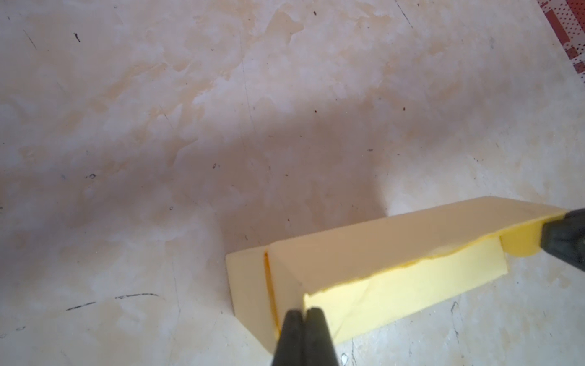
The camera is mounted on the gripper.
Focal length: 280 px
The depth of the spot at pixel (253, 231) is 22.2cm.
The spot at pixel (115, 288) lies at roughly 18.5cm from the camera.
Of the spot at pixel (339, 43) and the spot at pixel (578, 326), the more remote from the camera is the spot at pixel (578, 326).
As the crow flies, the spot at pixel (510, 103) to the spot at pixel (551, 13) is 30.9cm.
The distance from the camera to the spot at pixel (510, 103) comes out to 37.8cm.
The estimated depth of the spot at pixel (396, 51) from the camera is 31.6cm.
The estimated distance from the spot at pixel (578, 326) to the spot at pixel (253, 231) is 41.6cm.
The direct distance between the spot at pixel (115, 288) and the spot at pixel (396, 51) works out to 33.3cm.
